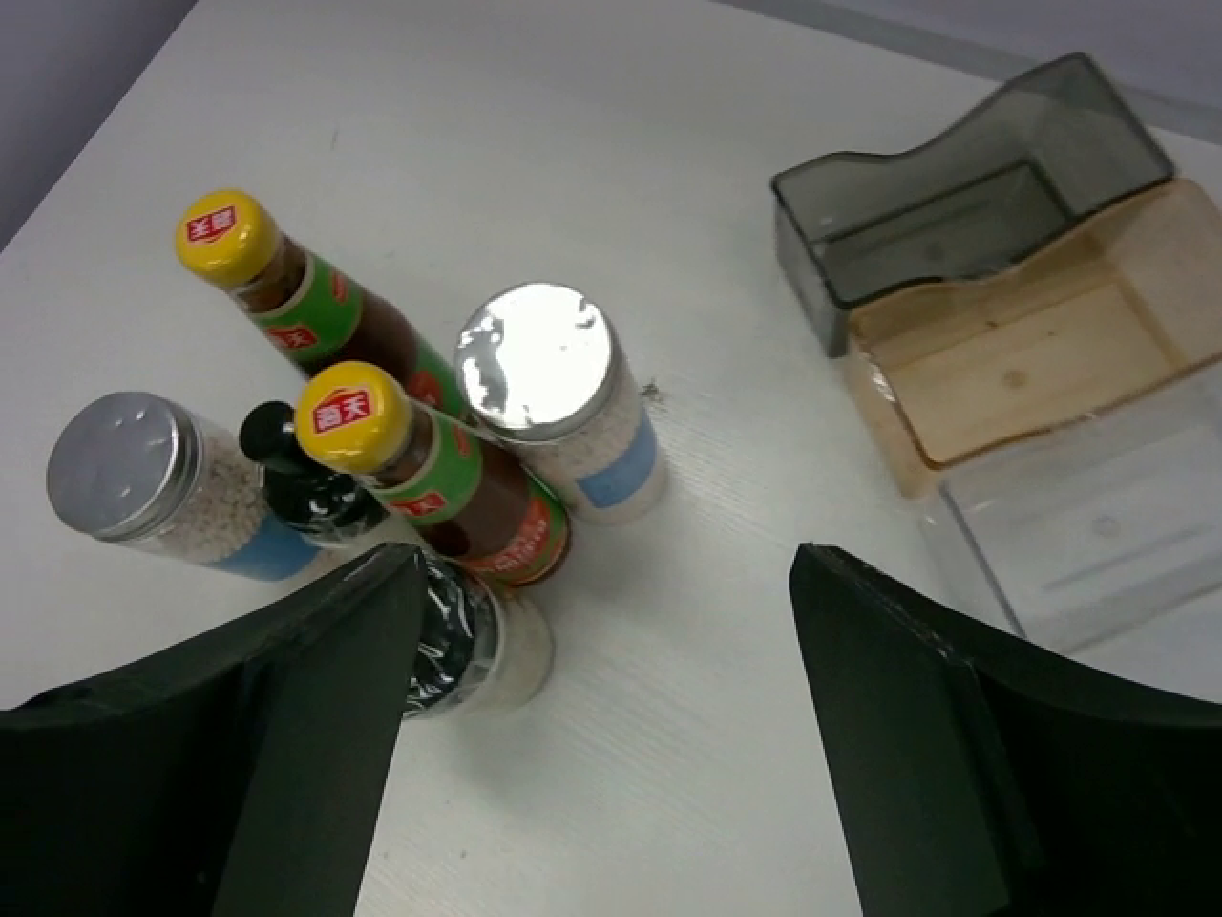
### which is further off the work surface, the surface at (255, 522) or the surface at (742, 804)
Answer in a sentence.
It's the surface at (255, 522).

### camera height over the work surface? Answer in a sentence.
The camera is at 14.8 in.

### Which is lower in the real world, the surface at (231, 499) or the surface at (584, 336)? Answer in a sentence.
The surface at (231, 499) is lower.

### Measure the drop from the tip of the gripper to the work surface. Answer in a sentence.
I'd estimate 9.1 in.

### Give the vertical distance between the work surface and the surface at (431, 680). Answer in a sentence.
It's 4.4 in up.

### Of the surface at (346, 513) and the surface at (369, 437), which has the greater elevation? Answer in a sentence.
It's the surface at (369, 437).

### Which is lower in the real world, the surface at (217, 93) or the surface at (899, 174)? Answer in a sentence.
It's the surface at (217, 93).

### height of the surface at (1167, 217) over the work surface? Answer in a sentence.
It's 1.8 in up.

